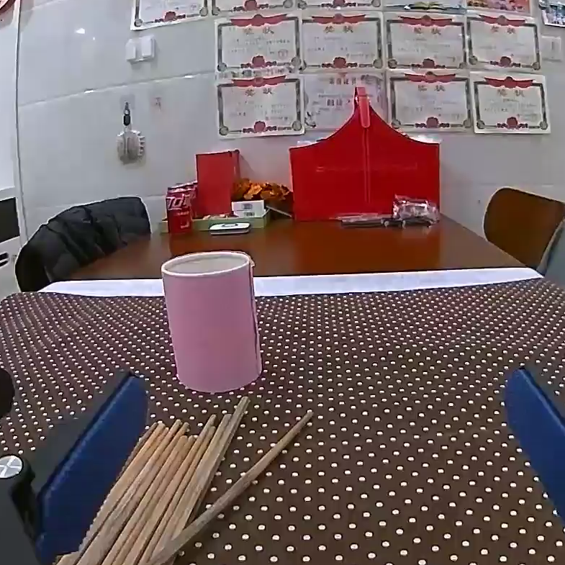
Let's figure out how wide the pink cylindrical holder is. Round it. 8 centimeters
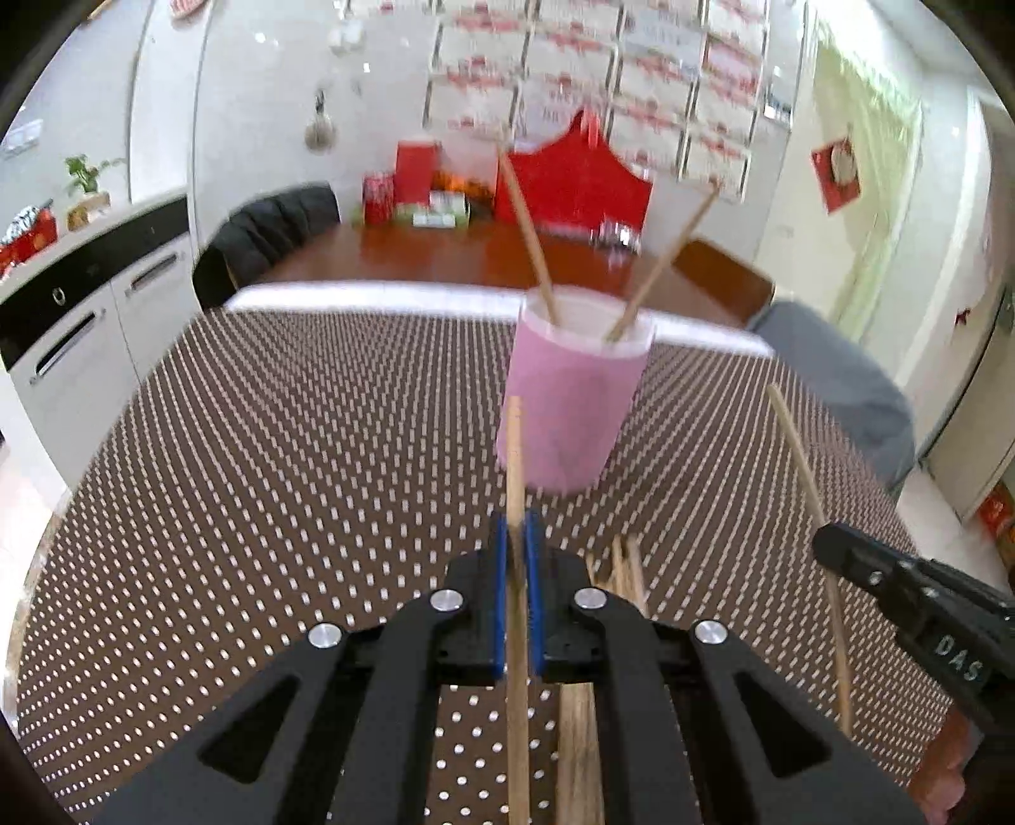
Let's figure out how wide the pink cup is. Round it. 8 centimeters
